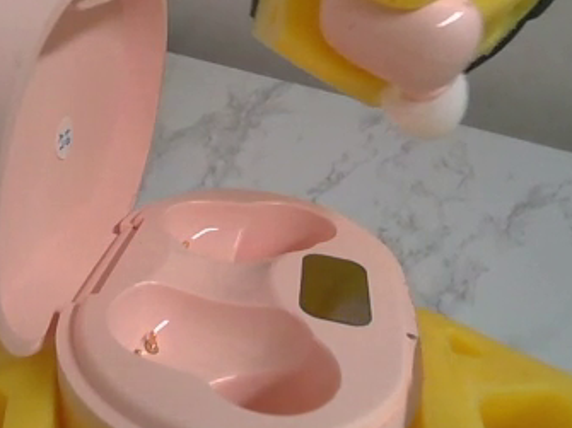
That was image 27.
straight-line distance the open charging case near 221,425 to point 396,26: 5.1 centimeters.
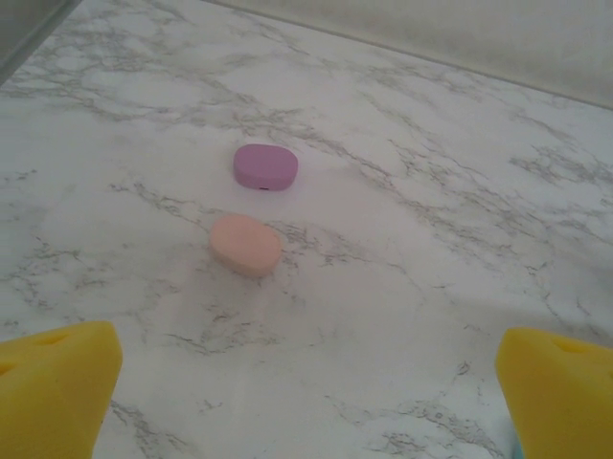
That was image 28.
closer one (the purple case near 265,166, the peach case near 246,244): The peach case.
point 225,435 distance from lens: 24.4 centimeters.
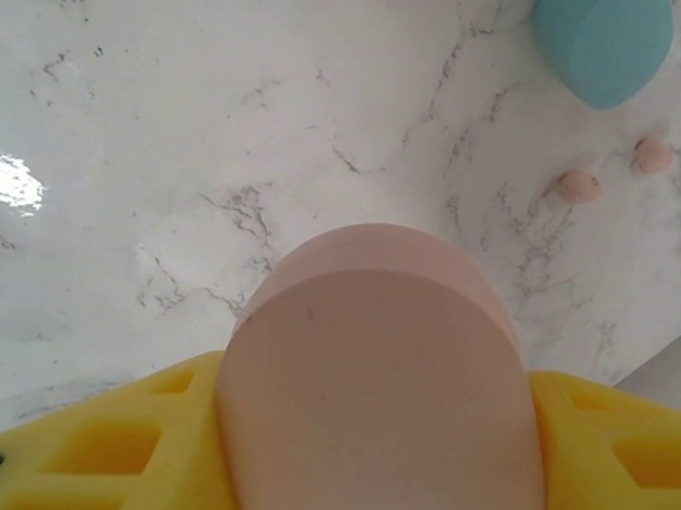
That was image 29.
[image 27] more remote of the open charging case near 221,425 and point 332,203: Point 332,203.
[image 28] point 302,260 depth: 32.3 centimeters.
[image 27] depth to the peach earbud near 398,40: 8.2 centimeters.
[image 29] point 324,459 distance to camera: 7.6 centimeters.
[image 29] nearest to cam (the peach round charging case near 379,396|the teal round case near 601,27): The peach round charging case.
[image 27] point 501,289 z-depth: 54.8 centimeters.
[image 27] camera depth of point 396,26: 8.1 centimeters.
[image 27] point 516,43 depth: 71.6 centimeters.
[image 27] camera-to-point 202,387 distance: 6.3 centimeters.
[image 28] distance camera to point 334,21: 54.1 centimeters.
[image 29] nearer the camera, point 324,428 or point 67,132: Point 324,428.
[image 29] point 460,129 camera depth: 22.4 centimeters.
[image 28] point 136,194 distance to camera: 32.6 centimeters.
